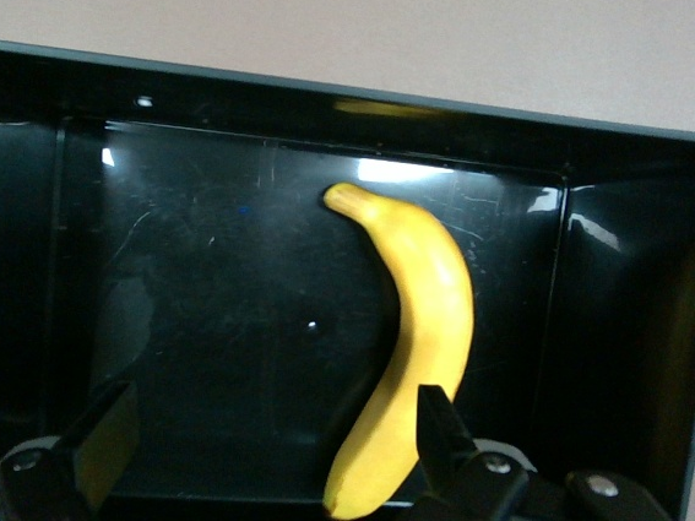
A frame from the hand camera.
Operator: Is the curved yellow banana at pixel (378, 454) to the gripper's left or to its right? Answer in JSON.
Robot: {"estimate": "right"}
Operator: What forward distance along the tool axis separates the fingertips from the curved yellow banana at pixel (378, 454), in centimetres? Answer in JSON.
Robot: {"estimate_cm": 8.2}
